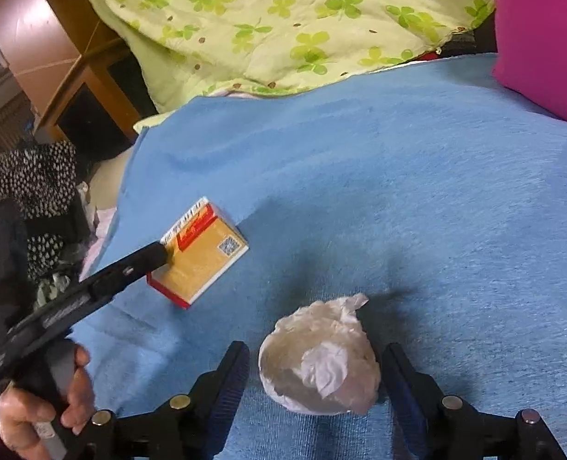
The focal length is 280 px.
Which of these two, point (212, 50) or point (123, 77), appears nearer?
point (212, 50)

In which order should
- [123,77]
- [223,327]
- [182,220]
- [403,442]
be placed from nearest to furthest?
1. [403,442]
2. [223,327]
3. [182,220]
4. [123,77]

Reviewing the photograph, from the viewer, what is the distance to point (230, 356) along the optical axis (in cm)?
10.1

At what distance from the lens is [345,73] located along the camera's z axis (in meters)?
0.55

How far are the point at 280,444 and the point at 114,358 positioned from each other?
0.728ft

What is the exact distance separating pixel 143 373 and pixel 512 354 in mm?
271

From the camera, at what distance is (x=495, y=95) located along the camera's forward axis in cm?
24.4

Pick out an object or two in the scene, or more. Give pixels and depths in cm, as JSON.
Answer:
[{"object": "crumpled white tissue", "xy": [319, 362], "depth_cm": 10.2}]

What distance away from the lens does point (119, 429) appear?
59 mm

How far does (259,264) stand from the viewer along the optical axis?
0.22 metres

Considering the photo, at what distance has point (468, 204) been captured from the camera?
161 millimetres

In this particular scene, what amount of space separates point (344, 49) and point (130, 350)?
68.2 cm

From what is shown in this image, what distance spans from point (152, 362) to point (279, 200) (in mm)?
190

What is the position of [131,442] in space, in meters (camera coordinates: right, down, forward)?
(-0.046, 0.057, 0.055)

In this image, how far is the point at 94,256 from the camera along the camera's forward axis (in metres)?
0.52

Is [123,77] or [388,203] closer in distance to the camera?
[388,203]

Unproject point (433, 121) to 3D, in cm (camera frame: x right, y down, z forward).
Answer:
(14.8, -11.7, 24.7)

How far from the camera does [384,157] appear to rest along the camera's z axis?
0.24 meters
